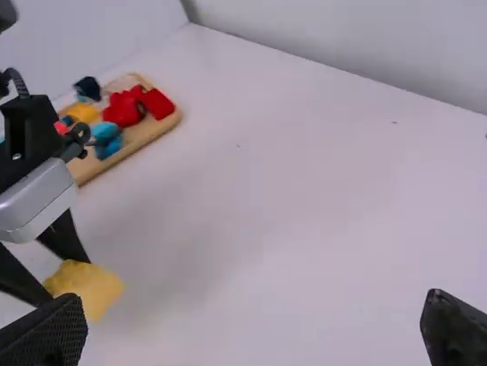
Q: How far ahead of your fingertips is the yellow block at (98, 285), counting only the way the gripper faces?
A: Roughly 5 inches.
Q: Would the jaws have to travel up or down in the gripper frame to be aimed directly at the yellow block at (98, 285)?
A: Down.
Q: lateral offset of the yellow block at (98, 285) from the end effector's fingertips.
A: Left: 4 inches.
